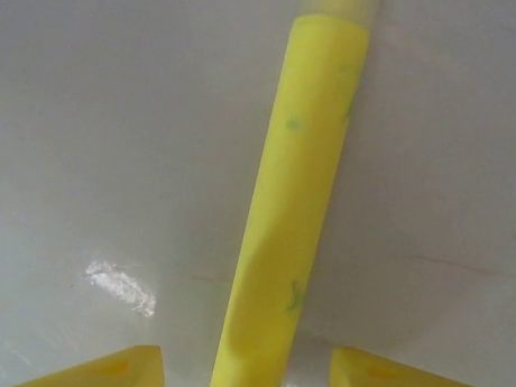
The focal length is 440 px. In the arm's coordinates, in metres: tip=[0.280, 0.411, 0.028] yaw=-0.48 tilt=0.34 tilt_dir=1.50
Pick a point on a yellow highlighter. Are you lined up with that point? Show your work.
Yellow highlighter: pixel (328, 42)
Spot straight below the gripper: (246, 367)
Offset right in the image ≈ 0.015 m
Offset up in the image ≈ 0.066 m
Image right, in the arm's axes = (cos(yaw), sin(yaw)) = (cos(-0.48), sin(-0.48)) = (0.887, -0.462)
Image up, in the arm's axes = (-sin(yaw), cos(yaw)) = (0.462, 0.887)
Move = offset right × image right + offset up × image up = 0.015 × (0.887, -0.462) + 0.066 × (0.462, 0.887) = (0.044, 0.052) m
Target = tip + move = (0.280, 0.411) + (0.044, 0.052) = (0.324, 0.463) m
Length of the move = √(0.044² + 0.052²) = 0.068 m
Lined up (within 0.02 m)? 0.068 ≥ 0.02, so no
